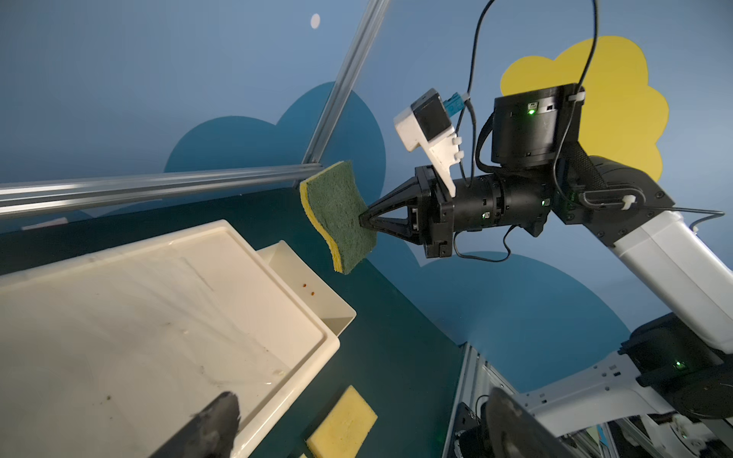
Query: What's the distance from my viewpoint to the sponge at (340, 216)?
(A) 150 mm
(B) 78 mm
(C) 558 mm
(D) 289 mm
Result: D
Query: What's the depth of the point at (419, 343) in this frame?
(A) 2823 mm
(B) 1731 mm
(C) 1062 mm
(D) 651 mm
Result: D
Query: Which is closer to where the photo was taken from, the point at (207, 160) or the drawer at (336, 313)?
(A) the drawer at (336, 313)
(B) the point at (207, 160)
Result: A
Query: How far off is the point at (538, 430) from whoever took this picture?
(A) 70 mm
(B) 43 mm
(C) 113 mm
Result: A
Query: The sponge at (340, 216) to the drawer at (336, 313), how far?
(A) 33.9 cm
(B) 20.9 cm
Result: B
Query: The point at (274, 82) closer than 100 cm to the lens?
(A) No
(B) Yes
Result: B
